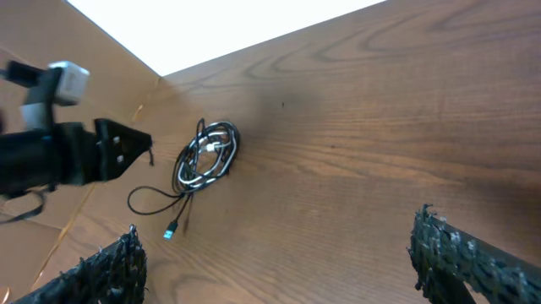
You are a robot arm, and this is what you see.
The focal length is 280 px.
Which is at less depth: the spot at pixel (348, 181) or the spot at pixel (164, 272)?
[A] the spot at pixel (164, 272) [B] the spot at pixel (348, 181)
[B] the spot at pixel (348, 181)

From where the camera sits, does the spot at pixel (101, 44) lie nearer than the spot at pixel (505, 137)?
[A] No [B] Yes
[A] No

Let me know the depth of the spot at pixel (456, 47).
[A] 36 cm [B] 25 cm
[A] 36 cm

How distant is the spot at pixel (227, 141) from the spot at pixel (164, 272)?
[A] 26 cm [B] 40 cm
[A] 26 cm

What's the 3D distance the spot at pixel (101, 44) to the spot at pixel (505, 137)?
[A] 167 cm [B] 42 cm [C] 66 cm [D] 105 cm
[D] 105 cm

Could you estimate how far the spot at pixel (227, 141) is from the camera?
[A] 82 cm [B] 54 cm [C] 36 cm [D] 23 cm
[B] 54 cm

